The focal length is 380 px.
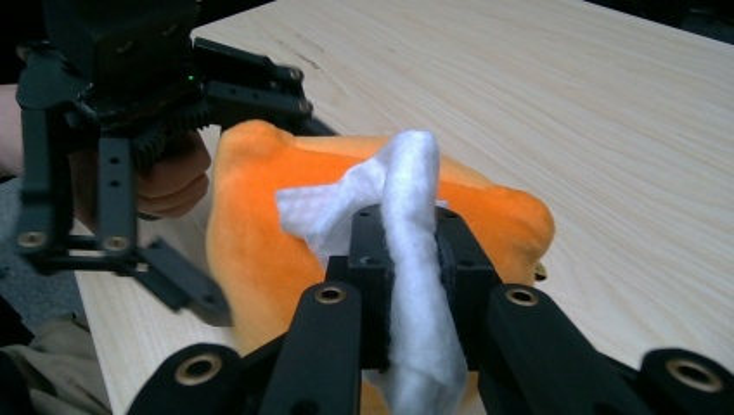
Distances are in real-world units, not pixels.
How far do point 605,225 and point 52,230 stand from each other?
289 millimetres

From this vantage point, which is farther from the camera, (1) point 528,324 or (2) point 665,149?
(2) point 665,149

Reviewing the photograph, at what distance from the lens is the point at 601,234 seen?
0.243 meters

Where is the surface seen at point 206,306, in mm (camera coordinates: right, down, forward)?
(-55, 34, 129)

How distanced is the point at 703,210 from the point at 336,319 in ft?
0.975

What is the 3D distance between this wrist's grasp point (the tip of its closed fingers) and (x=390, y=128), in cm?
22.6

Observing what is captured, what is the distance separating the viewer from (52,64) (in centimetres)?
14.4

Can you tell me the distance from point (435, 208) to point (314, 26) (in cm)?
43.1

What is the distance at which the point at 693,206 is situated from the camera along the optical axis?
0.252m

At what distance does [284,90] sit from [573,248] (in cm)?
19.8

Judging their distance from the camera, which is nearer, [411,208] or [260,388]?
[260,388]

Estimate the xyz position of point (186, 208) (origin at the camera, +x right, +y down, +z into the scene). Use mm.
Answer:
(-102, 1, 211)

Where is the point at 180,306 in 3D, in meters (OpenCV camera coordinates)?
(-0.067, 0.036, 0.135)

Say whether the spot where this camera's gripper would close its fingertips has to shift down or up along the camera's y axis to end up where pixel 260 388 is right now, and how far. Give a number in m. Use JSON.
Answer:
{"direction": "down", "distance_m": 0.023}

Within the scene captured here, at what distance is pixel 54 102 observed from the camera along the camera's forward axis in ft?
0.448

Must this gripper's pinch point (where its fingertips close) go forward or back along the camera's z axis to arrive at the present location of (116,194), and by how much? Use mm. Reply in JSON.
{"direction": "forward", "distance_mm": 22}

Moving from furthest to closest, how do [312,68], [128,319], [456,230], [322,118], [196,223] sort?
[312,68] → [322,118] → [196,223] → [128,319] → [456,230]

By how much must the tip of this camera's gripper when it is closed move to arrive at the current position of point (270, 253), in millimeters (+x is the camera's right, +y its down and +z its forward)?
(-39, 8, 5)

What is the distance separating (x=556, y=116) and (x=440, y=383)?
31.3 cm

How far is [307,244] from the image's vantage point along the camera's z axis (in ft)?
0.379

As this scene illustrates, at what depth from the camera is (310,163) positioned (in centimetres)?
13.3

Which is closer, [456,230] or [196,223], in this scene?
[456,230]

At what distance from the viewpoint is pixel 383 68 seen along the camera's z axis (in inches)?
15.33

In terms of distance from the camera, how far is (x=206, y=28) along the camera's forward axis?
48.1 cm

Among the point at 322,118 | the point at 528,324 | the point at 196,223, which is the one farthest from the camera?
the point at 322,118

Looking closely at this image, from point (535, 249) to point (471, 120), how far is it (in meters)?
0.234

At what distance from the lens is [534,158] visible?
291 mm
